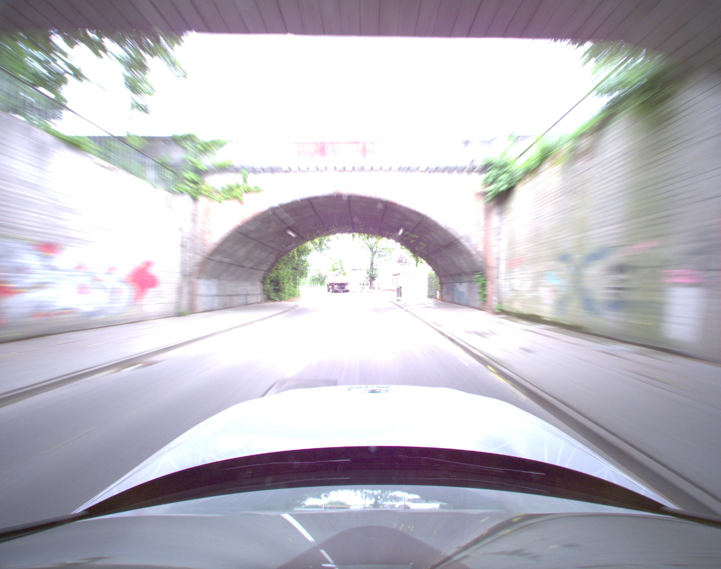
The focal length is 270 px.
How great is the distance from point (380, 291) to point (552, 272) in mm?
32555

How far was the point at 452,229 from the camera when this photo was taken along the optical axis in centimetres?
1253

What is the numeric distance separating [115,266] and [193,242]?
3.80m

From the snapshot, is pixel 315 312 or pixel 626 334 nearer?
pixel 626 334

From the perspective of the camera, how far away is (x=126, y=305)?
954cm

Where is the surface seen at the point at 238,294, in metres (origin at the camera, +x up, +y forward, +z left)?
(-0.75, 17.21, 8.10)

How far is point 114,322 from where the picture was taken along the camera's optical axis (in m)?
9.09

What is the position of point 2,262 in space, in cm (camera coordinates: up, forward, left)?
(47, 632, 851)

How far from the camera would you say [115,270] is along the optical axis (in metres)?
9.17

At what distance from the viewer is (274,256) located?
19.5 metres

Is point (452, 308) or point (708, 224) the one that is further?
point (452, 308)

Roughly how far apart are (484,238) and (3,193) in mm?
15403

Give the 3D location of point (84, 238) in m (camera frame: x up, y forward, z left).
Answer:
(1.34, 8.20, 8.55)

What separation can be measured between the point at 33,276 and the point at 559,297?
14465 mm

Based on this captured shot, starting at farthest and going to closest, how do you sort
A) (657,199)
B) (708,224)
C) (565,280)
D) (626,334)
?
(565,280) → (626,334) → (657,199) → (708,224)

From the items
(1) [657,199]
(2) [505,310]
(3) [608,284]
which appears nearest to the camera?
(1) [657,199]

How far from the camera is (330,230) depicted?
19561mm

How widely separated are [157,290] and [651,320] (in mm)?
15272

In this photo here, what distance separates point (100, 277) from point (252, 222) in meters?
6.10

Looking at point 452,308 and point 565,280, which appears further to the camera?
point 452,308

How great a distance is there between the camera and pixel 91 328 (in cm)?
829

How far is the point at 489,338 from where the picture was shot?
6736 mm

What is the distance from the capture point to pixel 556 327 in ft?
26.0
